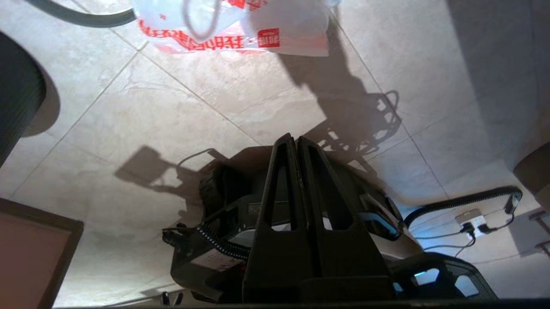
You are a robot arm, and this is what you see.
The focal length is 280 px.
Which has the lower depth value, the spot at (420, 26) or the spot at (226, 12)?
the spot at (226, 12)
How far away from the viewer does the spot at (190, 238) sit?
0.604 m
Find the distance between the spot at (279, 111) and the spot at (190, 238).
0.343 m
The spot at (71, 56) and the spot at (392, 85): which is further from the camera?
the spot at (392, 85)
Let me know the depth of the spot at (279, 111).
0.641 m
